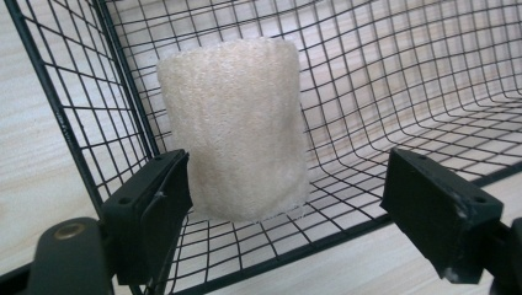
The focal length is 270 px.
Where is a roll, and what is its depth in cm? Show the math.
Location: (238, 125)
Edge pixels: (222, 43), (262, 220)
Apparent size = sqrt((262 - 222)^2 + (220 - 43)^2) = 181 px
True size: about 7.3 cm
Distance = focal length * true size / apparent size = 270 * 7.3 / 181 = 10.9 cm
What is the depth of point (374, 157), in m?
0.19
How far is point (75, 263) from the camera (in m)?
0.05
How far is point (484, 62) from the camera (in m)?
0.20
